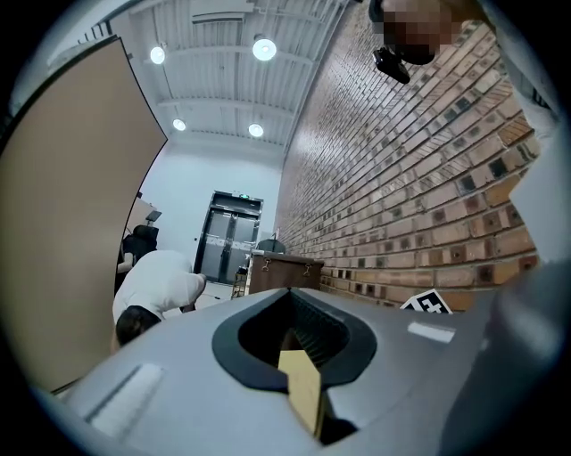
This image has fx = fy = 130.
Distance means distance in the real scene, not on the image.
> What distance separates pixel (269, 142) from pixel (169, 214)? No need to be exact.
17 ft
> What distance separates pixel (407, 225) from pixel (241, 111)? No need to be exact.
19 ft
> What distance separates pixel (231, 165) from pixel (333, 193)? No need to be exact.
17 ft
> Tell me the distance from the camera to pixel (269, 142). No need to be exact.
18 ft
> Pixel (201, 165) is how far from the camera? No need to be exact.
15 ft
> Say the depth of pixel (231, 165). No need to be exact.
16 ft
